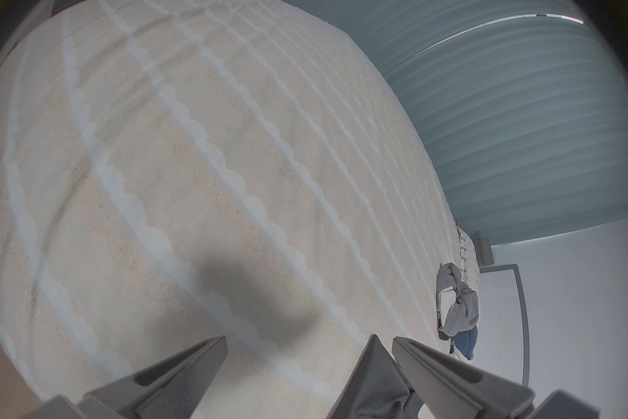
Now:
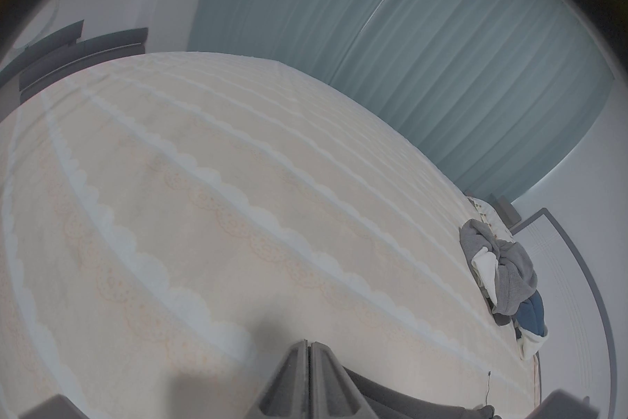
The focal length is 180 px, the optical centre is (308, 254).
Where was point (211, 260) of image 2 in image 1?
[350, 292]
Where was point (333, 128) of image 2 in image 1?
[393, 168]
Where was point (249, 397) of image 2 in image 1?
[355, 352]
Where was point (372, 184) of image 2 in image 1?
[405, 233]
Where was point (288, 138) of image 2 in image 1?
[374, 188]
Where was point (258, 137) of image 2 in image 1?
[361, 188]
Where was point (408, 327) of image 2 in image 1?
[399, 328]
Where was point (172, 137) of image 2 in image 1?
[318, 178]
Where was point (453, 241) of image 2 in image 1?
[433, 276]
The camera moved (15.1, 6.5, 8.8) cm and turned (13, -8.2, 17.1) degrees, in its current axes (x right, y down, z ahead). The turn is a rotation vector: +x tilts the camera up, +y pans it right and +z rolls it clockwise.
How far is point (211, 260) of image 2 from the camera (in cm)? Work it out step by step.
Match in image 1: (350, 292)
Lens distortion: too large to triangulate
Depth ≈ 9.7 cm
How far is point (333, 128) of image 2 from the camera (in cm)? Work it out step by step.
Match in image 1: (393, 168)
Lens distortion: too large to triangulate
Depth ≈ 30.1 cm
